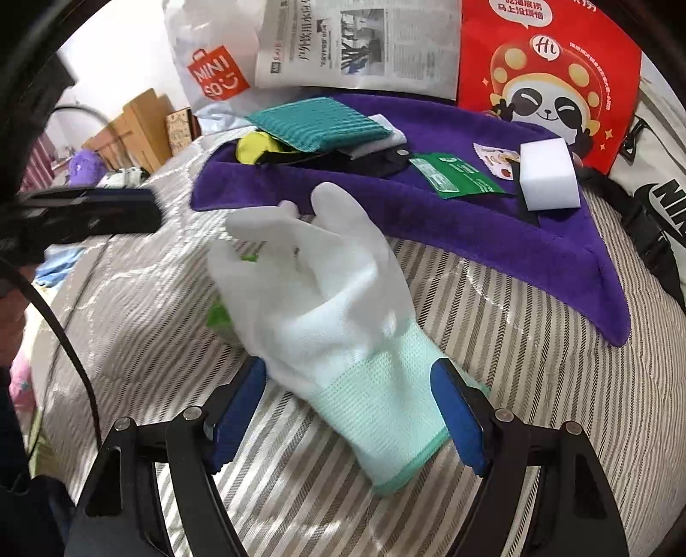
Distance, the spot at 487,302 to the spot at 382,97?
A: 11 inches B: 23 inches

A: 11 inches

Distance, the spot at 197,364 to the spot at 515,346?
A: 7 inches B: 22 inches C: 11 inches D: 15 inches

A: 7 inches

Distance, the spot at 244,126 to the spot at 281,379?
A: 16 inches B: 9 inches

A: 16 inches

